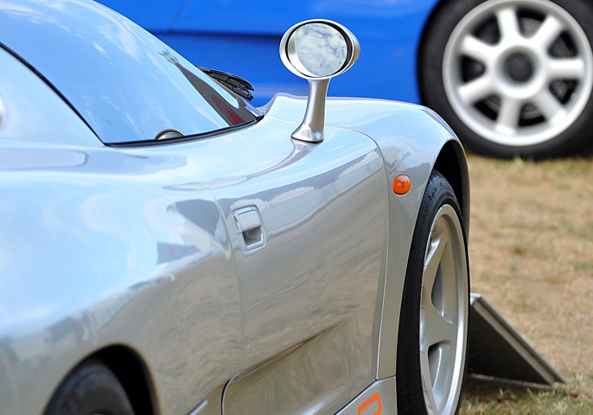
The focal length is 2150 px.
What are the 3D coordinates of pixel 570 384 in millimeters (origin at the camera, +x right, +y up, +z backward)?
(875, -564, -6842)

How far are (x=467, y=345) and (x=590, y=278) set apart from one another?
3222mm

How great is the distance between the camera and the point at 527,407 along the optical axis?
21.0 feet

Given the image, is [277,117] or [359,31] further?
[359,31]

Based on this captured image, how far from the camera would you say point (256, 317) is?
3.64 meters

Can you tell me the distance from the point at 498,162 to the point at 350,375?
7864 millimetres

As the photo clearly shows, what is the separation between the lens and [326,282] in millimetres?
4202

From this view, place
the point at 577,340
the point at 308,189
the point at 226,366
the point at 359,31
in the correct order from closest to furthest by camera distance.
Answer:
1. the point at 226,366
2. the point at 308,189
3. the point at 577,340
4. the point at 359,31

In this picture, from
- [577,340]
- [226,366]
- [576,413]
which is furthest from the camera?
[577,340]

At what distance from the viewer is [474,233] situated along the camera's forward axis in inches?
408

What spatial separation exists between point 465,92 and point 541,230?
71.7 inches

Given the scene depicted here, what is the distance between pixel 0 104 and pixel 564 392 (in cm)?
354

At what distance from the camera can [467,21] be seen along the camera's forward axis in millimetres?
11831

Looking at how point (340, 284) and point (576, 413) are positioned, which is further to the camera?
point (576, 413)

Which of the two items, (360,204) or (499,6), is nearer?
(360,204)

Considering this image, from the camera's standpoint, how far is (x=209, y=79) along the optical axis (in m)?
4.89

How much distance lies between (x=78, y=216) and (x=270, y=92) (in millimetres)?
8755

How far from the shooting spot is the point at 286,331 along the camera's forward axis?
390 cm

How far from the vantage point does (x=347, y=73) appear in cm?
1210

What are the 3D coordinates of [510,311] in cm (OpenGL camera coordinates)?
(83, -40, -833)

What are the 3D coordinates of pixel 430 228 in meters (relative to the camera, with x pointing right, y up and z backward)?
(0.33, -0.05, -5.24)

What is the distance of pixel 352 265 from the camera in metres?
4.45

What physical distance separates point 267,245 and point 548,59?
8324mm
